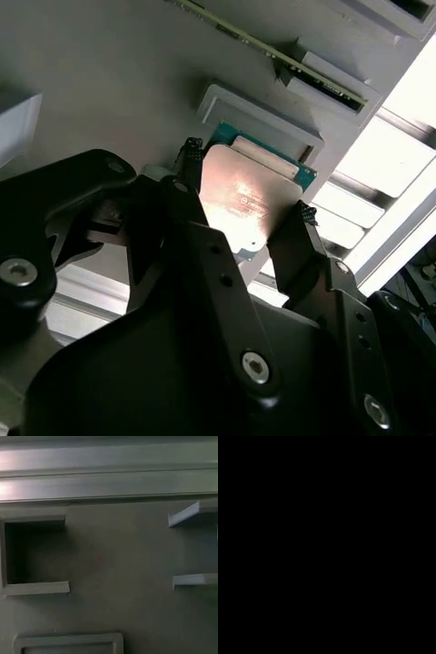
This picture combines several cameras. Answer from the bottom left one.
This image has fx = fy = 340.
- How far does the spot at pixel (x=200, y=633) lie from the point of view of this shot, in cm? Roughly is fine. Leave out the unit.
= 20
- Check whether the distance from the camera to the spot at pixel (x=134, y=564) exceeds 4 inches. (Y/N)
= Y
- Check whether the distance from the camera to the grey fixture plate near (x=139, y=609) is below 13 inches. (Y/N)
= Y
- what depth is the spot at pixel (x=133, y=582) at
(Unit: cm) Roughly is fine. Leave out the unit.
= 19
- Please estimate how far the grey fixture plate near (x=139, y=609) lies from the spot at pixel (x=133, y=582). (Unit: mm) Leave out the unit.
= 15
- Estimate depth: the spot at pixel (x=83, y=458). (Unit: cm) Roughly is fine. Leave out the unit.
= 21
